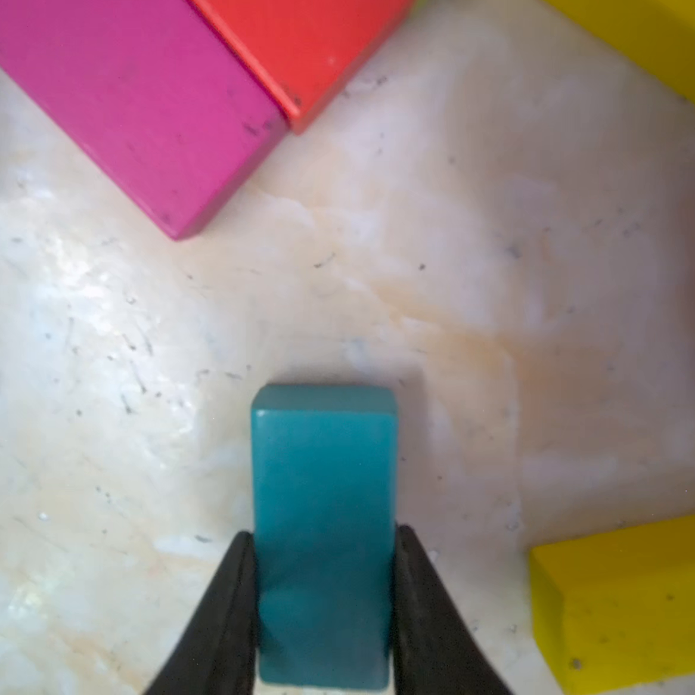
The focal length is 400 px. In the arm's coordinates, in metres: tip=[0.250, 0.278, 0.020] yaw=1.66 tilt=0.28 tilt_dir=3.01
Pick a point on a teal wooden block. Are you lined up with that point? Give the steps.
Teal wooden block: at (322, 475)
Spot straight below the gripper: (320, 552)
Offset right in the picture ≈ -0.001 m
Offset up in the picture ≈ 0.024 m
Picture right, in the arm's axes = (cos(yaw), sin(yaw)) = (cos(1.66), sin(1.66)) = (-0.089, 0.996)
Picture up, in the arm's axes = (-sin(yaw), cos(yaw)) = (-0.996, -0.089)
Move = offset right × picture right + offset up × picture up = -0.001 × (-0.089, 0.996) + 0.024 × (-0.996, -0.089) = (-0.024, -0.003) m
New position = tip + move = (0.250, 0.278) + (-0.024, -0.003) = (0.226, 0.275) m
Length of the move = √((-0.024)² + (-0.003)²) = 0.024 m
Lined up (within 0.02 m)? 0.024 ≥ 0.02, so no
